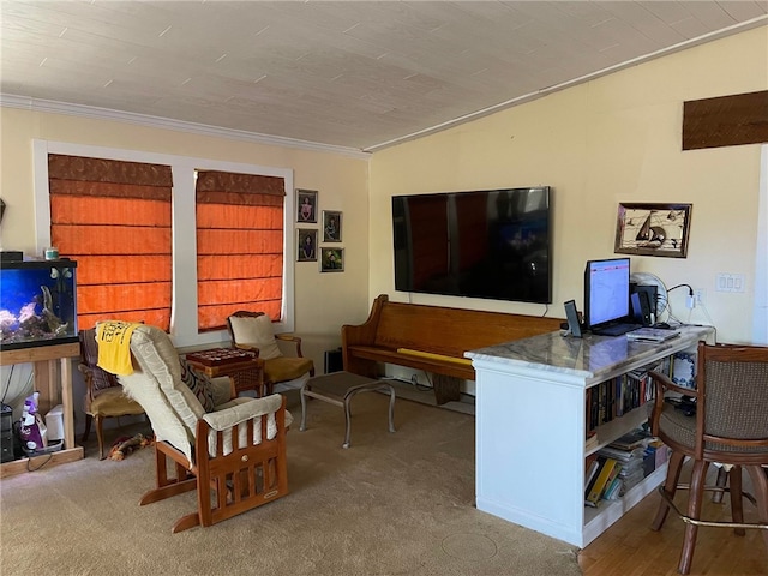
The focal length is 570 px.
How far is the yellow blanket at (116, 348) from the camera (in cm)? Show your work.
Edge pixels: (119, 320), (119, 376)
Physical size ≈ 27.8 cm
Size in pixels = 376 − 320 = 56 px
Distance from the camera = focal length × physical size ÷ size in pixels = 570 × 27.8 ÷ 56 = 283.0 cm
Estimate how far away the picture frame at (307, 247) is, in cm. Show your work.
Edge pixels: (307, 228), (307, 261)
Physical size ≈ 33.6 cm
Size in pixels = 261 − 228 = 33 px
Distance from the camera = focal length × physical size ÷ size in pixels = 570 × 33.6 ÷ 33 = 580.4 cm
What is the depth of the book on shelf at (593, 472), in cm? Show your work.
Edge pixels: (597, 460), (585, 488)
Physical size ≈ 15.7 cm
Size in pixels = √((597 − 585)² + (488 − 460)²) = 30 px
Distance from the camera = focal length × physical size ÷ size in pixels = 570 × 15.7 ÷ 30 = 298.3 cm
